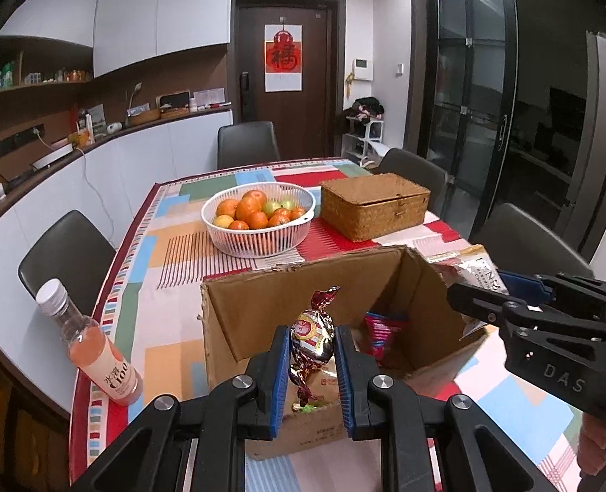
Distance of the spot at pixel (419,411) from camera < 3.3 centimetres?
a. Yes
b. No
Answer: b.
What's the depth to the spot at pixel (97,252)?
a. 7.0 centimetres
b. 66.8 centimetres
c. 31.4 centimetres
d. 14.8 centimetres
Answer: b.
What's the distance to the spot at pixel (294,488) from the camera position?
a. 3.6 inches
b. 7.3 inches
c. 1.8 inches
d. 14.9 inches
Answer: b.
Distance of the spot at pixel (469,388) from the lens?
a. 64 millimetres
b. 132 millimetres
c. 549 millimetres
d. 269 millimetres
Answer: d.
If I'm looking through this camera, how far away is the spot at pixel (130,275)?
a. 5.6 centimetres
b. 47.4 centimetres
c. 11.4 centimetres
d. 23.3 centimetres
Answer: b.
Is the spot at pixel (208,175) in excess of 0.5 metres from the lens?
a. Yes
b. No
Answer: a.
